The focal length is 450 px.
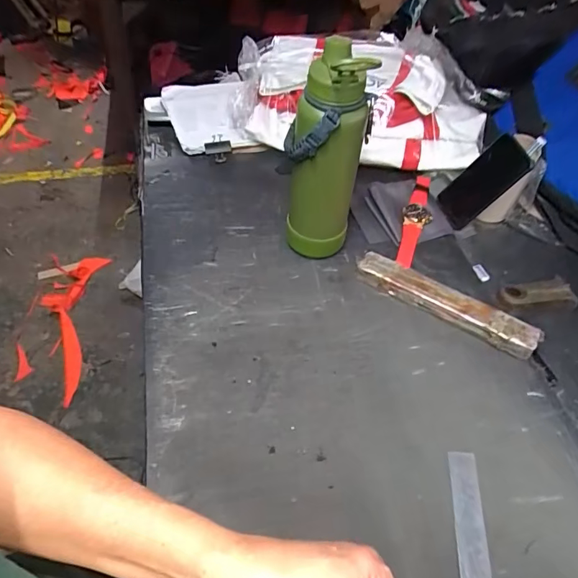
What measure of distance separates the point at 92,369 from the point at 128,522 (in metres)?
1.389

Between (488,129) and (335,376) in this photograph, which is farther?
(488,129)

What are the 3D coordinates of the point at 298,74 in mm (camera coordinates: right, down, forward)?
(18, -409, 867)

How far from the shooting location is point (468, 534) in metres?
0.468

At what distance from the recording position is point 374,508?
0.484 m

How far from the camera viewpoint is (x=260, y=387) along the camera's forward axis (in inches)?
22.30

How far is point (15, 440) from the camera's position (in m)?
0.319

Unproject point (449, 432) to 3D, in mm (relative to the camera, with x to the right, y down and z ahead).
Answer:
(189, 169, 536)

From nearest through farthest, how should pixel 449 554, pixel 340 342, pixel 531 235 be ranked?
pixel 449 554 → pixel 340 342 → pixel 531 235

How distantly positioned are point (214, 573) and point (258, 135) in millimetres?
783

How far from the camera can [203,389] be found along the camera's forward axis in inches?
21.91

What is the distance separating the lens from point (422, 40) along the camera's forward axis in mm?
952

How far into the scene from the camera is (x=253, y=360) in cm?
59.0

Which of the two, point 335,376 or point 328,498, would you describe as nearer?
point 328,498

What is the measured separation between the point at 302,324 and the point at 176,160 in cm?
44.0

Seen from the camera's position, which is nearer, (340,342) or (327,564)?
(327,564)

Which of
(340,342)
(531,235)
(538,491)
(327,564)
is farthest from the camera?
(531,235)

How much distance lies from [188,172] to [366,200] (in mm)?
331

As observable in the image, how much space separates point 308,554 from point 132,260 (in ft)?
5.626

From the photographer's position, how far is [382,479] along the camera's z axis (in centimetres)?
49.9

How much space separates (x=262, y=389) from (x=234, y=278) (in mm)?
184

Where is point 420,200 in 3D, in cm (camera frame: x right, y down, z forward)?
(23.3, -15.7, 80.7)

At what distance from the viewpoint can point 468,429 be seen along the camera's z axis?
21.35 inches
